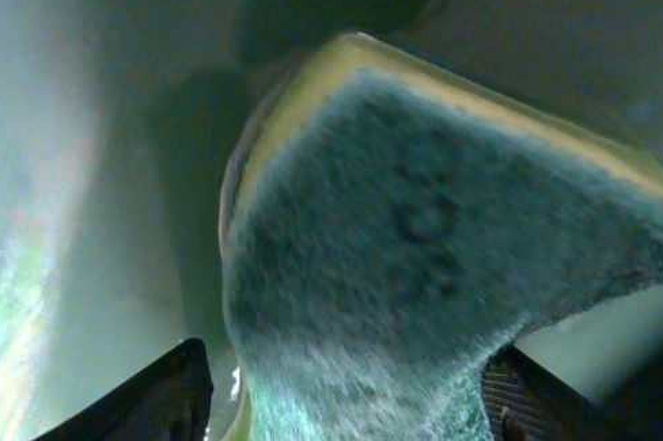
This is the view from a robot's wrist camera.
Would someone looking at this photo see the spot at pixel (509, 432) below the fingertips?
yes

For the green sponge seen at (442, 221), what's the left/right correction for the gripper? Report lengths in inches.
0.7 to the right

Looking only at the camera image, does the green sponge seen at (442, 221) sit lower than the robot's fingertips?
no

